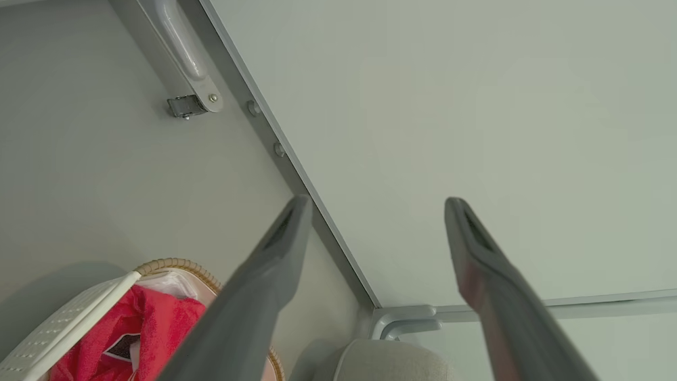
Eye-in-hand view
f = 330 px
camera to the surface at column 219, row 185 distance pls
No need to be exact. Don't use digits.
six hundred forty-four millimetres
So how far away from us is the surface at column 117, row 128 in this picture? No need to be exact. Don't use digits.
five hundred one millimetres
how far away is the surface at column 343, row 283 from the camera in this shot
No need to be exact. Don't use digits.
nine hundred sixty-two millimetres
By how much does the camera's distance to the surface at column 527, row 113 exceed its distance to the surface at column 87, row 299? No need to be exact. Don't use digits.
two hundred thirteen millimetres
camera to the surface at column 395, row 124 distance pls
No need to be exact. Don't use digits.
six hundred twenty-two millimetres
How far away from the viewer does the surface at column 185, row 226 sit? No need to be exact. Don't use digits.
five hundred sixty-seven millimetres
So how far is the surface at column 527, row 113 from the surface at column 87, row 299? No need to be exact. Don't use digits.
six hundred forty-one millimetres
